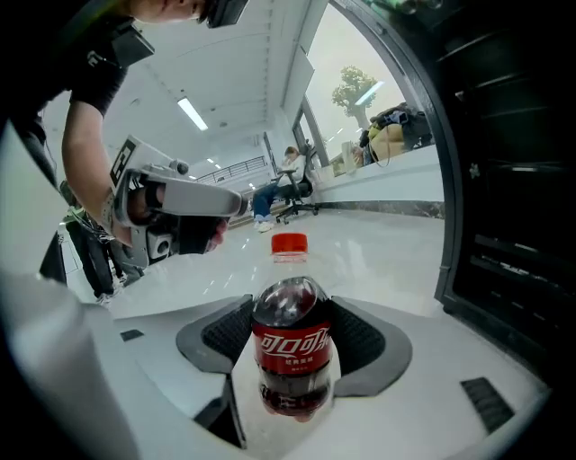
Q1. Estimate the real-world distance between the point at <286, 128> and the point at <220, 293>.
1) 1.97 m 2) 1.12 m 3) 3.45 m
A1. 3)

Q2. What distance is the point at <272, 231> from the camera at?
1) 7.14 m 2) 3.30 m 3) 1.52 m 4) 0.70 m
A2. 3)

Q3. Depth estimate for the point at <220, 293>, please.
1) 0.24 m 2) 0.51 m 3) 0.11 m
A3. 2)

Q4. depth from camera for the point at <286, 128>
1) 2.75 m 2) 4.17 m 3) 6.32 m
A4. 1)

Q5. camera to the point at <222, 295> distance pls
1) 1.14 m 2) 0.33 m 3) 0.50 m 4) 0.75 m
A5. 3)

Q6. how far the point at <329, 246> from the point at <340, 163>
1) 0.76 m 2) 1.12 m 3) 1.64 m
A6. 3)

